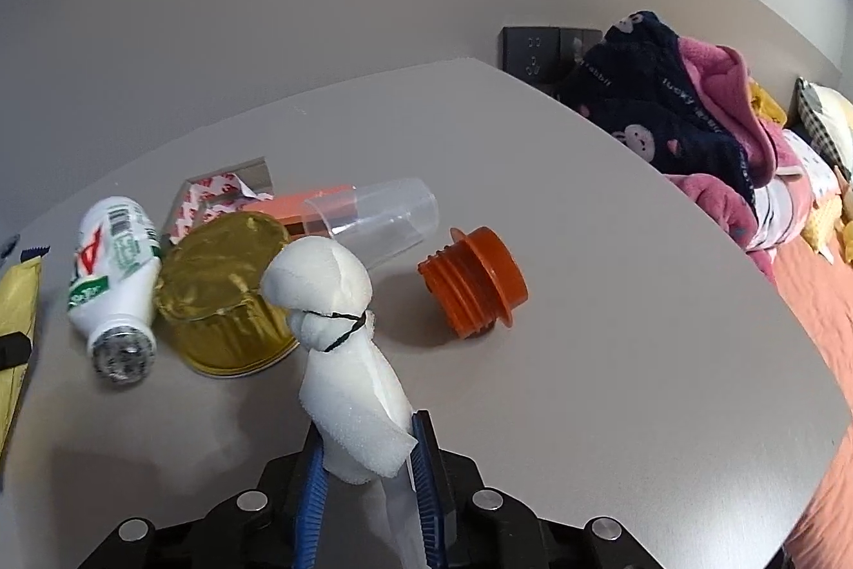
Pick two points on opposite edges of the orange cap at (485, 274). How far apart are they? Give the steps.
Physical size ~ 3.3 cm
Endpoints: (437, 302), (513, 259)
Size in the image = sqrt((513 - 437)**2 + (302 - 259)**2) = 87 px
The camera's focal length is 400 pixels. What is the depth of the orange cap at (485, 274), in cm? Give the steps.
Depth = focal length * physical size / size in the image = 400 * 3.3 / 87 = 15.2 cm
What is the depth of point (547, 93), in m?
0.423
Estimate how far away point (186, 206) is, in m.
0.203
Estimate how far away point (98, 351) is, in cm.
14.1
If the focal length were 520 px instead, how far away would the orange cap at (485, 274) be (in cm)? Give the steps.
Depth = focal length * physical size / size in the image = 520 * 3.3 / 87 = 19.7 cm
